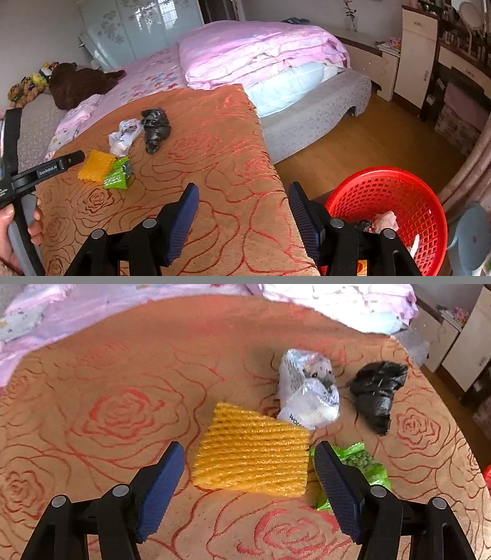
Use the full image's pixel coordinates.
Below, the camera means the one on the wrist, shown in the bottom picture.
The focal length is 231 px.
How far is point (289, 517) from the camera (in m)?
0.140
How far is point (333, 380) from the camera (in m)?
0.194
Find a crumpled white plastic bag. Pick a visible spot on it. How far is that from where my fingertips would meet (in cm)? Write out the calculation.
Where the fingertips would meet: at (248, 448), depth ≈ 13.1 cm
Crumpled white plastic bag: at (307, 391), depth ≈ 17.2 cm
Forward = object depth - fingertip depth = 17.2 - 13.1 = 4.1 cm
Right of the fingertips ≈ 4.6 cm
Down from the fingertips ≈ -3.3 cm
Total distance = sqrt(forward^2 + right^2 + down^2) = sqrt(4.1^2 + 4.6^2 + (-3.3)^2) = 7.0 cm
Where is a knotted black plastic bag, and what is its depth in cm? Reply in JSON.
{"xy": [379, 391], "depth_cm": 18.7}
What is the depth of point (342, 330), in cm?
32.9
